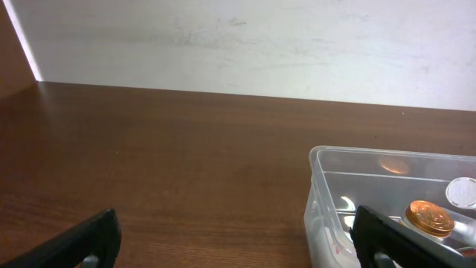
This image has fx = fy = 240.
Is 100 mm more than the distance from the fingertips to the gold cap at 427,216? True or false? Answer: False
Please estimate how far the container at 381,179 lies ahead of the gripper tips along its pointing axis. Use a full sentence. Answer: The approach depth from the fingertips to the container at 381,179 is about 162 mm.
How far sideways must you move the gripper to be aligned with the container at 381,179? Use a full sentence. Answer: The lateral shift required before the jaws line up with the container at 381,179 is 169 mm right.
